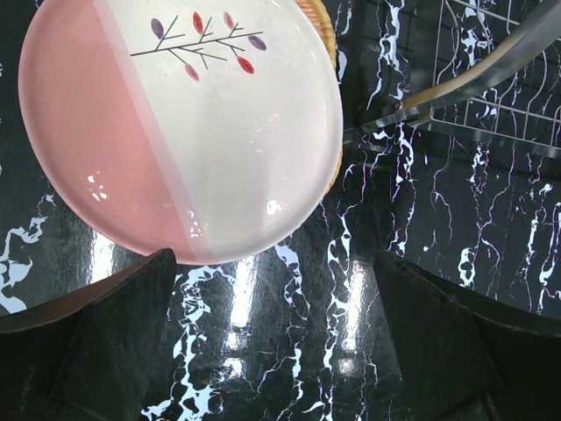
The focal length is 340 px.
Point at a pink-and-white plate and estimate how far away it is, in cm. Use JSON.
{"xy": [176, 132], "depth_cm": 22.4}
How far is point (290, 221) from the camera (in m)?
0.252
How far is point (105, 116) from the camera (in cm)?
20.7
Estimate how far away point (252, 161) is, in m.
0.242
